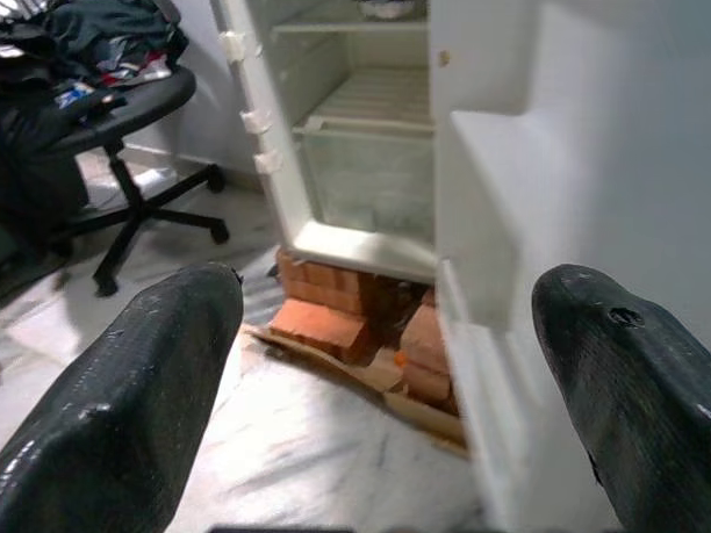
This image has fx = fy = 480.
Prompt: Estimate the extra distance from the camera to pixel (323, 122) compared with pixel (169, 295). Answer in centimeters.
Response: Looks like 76.7cm.

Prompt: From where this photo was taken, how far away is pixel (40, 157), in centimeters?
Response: Somewhere near 99.1cm.

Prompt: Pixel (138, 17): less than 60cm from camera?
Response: No.

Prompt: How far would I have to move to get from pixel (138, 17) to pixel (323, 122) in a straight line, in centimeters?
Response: My estimate is 62.1cm.

